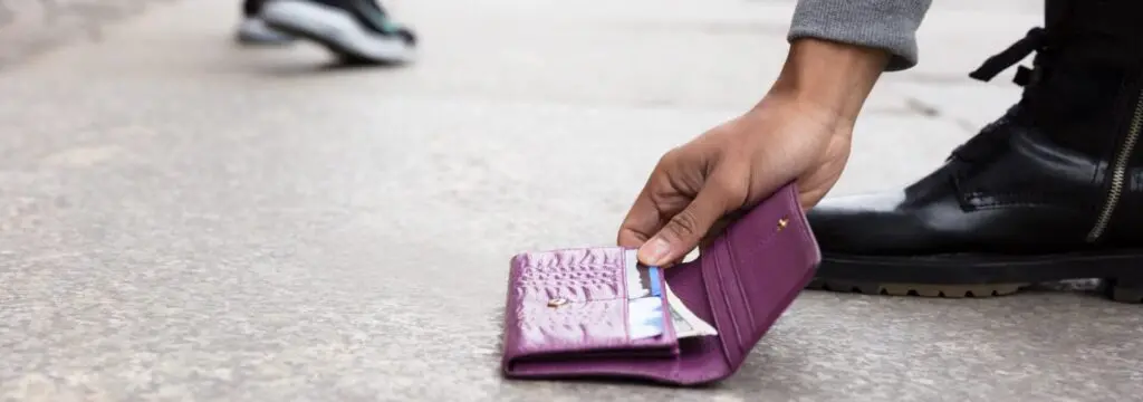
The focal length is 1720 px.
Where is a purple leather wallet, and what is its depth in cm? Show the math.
Position in the image: (710, 287)
Edges: (505, 342), (819, 259)
Span in the image = sqrt((819 - 505)^2 + (342 - 259)^2) = 325 px
True span: about 17.5 cm
Distance from the camera = focal length * true span / span in the image = 1720 * 17.5 / 325 = 92.6 cm
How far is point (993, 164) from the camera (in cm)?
110.1
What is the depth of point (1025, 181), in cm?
109.0
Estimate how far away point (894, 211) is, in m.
1.101
